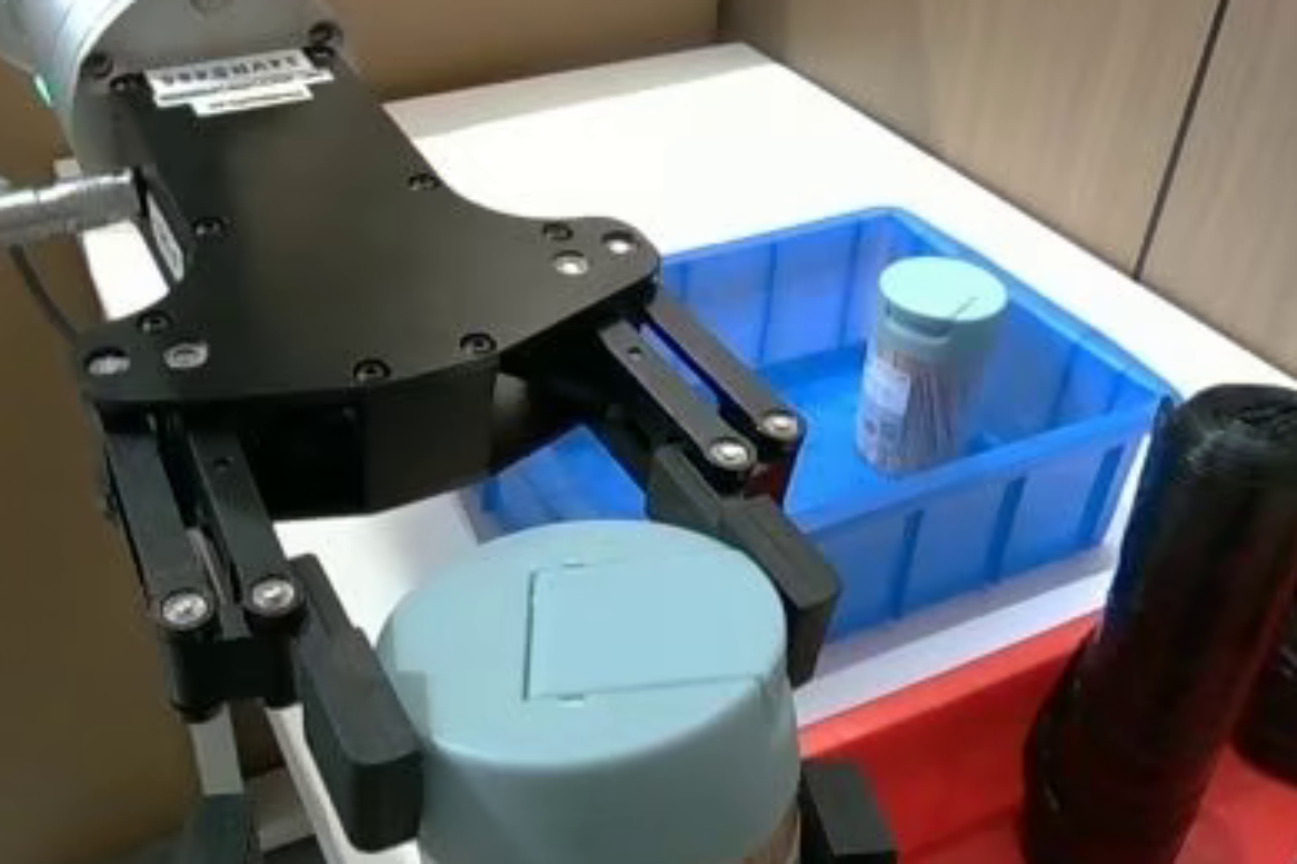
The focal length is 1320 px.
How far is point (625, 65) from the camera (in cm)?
92.8
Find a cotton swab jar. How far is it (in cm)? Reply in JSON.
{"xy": [588, 672], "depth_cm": 14.6}
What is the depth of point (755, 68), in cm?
92.1
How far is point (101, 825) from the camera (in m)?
1.100
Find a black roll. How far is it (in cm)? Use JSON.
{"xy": [1128, 735], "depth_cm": 35.3}
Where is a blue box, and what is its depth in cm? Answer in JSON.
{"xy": [758, 288], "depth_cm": 58.6}
